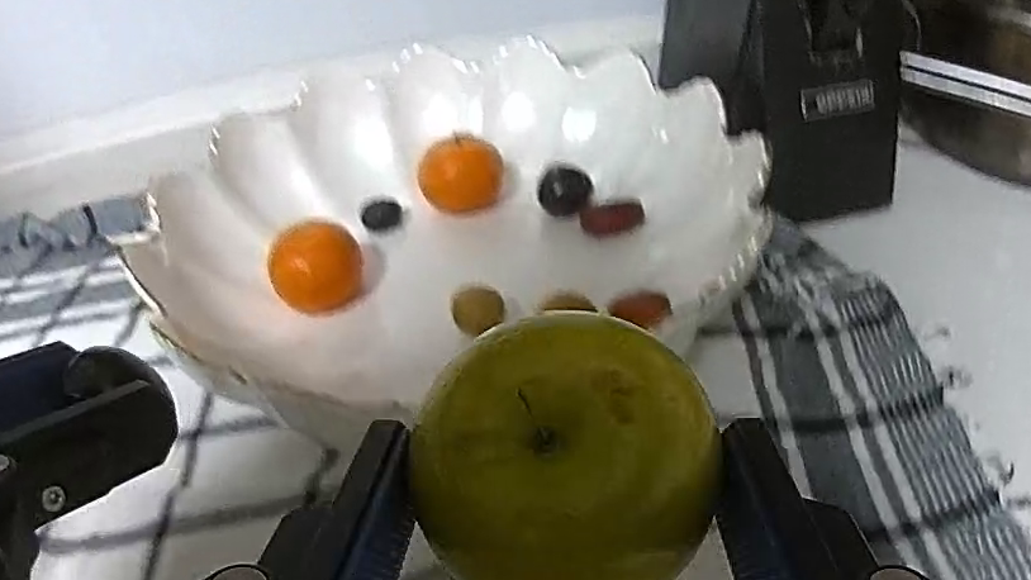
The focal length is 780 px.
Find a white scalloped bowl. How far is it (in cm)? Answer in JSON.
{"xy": [347, 146], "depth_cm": 43.0}
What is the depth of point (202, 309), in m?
0.314
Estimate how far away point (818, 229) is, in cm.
39.3
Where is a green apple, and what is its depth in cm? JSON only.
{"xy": [565, 460], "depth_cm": 10.0}
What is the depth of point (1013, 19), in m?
0.366
